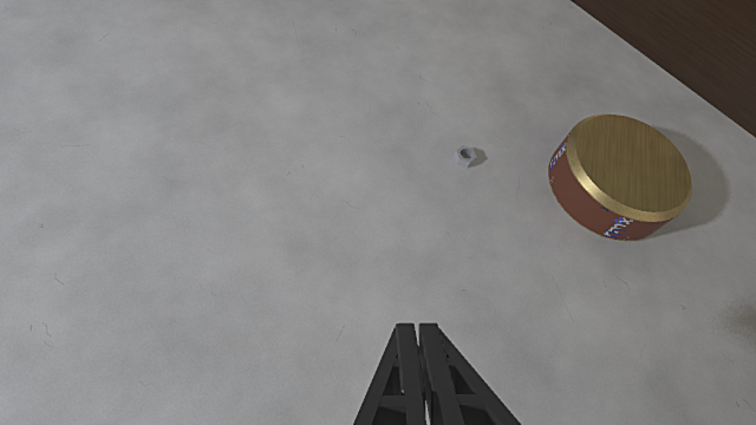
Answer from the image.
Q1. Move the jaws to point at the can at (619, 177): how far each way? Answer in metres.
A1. 0.141 m right and 0.015 m up, then it's aligned.

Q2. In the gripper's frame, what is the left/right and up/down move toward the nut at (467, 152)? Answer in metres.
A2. Roughly 0.052 m right and 0.026 m up.

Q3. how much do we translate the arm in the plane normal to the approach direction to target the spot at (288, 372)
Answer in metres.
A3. The move is 0.056 m left and 0.073 m down.

